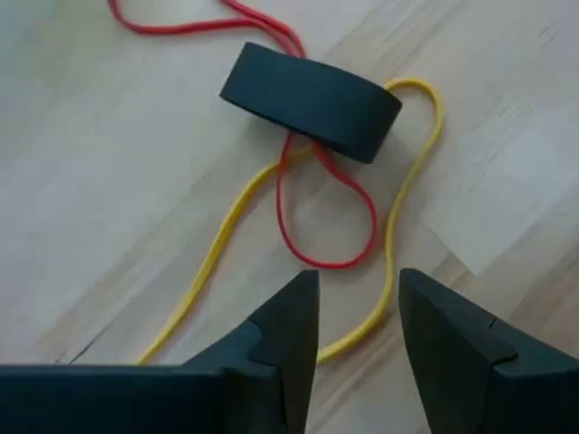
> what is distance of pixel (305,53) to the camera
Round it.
Approx. 13 centimeters
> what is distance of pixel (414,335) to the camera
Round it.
Approx. 9 centimeters
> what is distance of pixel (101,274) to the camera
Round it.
Approx. 14 centimeters
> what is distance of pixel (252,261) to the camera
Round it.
Approx. 13 centimeters
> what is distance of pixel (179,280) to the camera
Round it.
Approx. 14 centimeters
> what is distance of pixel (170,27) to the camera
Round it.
Approx. 14 centimeters
